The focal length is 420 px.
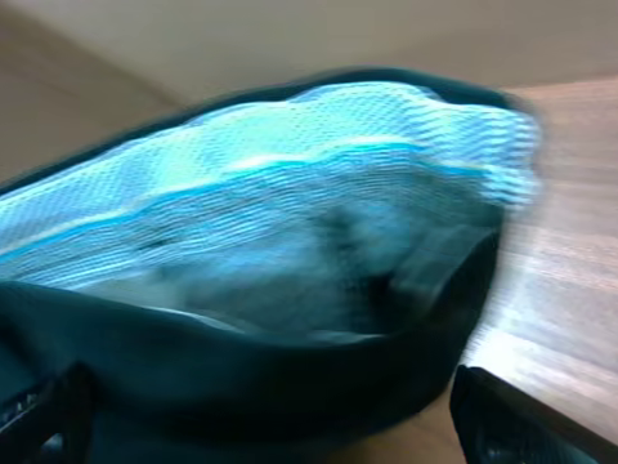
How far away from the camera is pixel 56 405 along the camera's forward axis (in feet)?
0.243

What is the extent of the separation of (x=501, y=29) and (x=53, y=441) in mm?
400

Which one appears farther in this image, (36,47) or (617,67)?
(36,47)

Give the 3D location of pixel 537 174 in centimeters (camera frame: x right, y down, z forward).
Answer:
(19.8, -5.0, 37.4)

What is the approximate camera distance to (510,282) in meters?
0.357

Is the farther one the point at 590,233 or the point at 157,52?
the point at 157,52

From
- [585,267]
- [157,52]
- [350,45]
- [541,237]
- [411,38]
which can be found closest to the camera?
[585,267]

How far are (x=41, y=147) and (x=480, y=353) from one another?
85.9cm

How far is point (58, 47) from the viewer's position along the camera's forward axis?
0.774 meters

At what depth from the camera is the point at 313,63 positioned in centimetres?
52.3

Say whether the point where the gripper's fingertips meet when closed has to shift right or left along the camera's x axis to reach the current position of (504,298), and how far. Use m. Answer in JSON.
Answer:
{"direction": "right", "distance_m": 0.167}

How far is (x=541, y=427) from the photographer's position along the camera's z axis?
0.223 ft

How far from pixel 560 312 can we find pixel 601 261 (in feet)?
0.154

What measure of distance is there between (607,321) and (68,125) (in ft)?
3.033

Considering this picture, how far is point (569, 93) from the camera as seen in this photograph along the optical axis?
38.1 centimetres

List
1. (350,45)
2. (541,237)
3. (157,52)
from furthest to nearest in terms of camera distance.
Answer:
(157,52)
(350,45)
(541,237)

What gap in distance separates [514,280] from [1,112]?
893 mm

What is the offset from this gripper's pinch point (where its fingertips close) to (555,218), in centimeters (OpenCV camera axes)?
(20.6, -4.6, 25.6)

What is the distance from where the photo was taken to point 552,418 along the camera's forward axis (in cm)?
7.1

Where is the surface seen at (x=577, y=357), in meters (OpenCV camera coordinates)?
(0.189, 0.089, 0.305)

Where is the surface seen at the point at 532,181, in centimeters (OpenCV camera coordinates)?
(19.4, -4.4, 37.6)

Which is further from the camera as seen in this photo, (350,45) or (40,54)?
(40,54)

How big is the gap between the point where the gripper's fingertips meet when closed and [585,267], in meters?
0.312

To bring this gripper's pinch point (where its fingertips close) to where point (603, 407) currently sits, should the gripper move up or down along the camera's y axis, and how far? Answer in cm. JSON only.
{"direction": "down", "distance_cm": 8.1}

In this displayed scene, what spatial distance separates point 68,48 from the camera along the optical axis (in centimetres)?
77.7

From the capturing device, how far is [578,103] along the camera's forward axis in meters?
0.372

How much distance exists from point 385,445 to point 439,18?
0.375m
